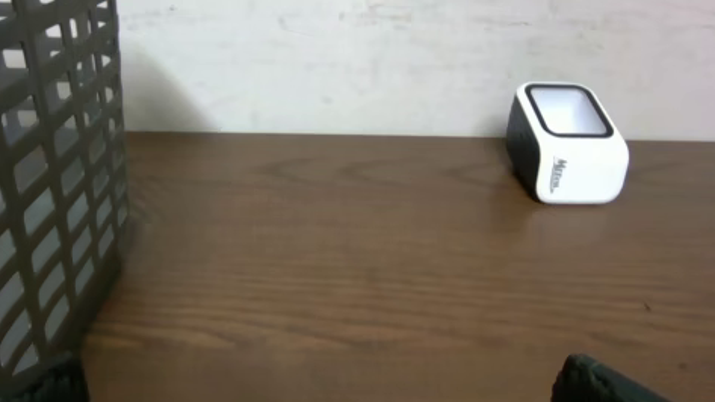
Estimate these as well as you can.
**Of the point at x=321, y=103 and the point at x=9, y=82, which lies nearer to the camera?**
The point at x=9, y=82.

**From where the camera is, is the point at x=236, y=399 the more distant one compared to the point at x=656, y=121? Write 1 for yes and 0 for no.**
0

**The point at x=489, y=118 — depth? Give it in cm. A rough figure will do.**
Around 63 cm.

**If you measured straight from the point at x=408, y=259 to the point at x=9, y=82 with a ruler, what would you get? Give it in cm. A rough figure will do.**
Around 30 cm.

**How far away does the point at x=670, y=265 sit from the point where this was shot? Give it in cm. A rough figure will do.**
Around 43 cm.

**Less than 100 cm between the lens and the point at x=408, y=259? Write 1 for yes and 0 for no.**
1

